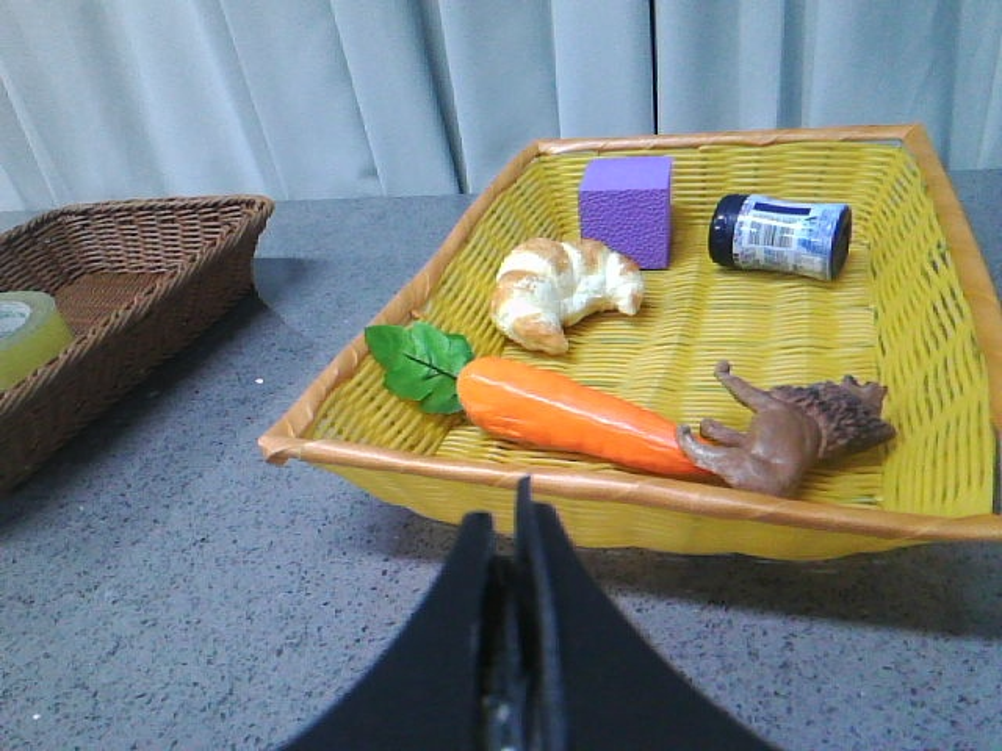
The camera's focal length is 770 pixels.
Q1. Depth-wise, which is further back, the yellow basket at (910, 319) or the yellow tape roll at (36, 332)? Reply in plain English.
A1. Of the pair the yellow basket at (910, 319) and the yellow tape roll at (36, 332), the one farther out is the yellow tape roll.

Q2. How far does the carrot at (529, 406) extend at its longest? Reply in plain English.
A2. The actual length of the carrot at (529, 406) is close to 11.4 centimeters.

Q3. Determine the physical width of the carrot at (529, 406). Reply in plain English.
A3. Width-wise, the carrot at (529, 406) comes in at 3.1 centimeters.

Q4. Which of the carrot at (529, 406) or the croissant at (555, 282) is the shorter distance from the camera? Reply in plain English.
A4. Of the two, the carrot at (529, 406) and the croissant at (555, 282), the one nearest the camera is the carrot.

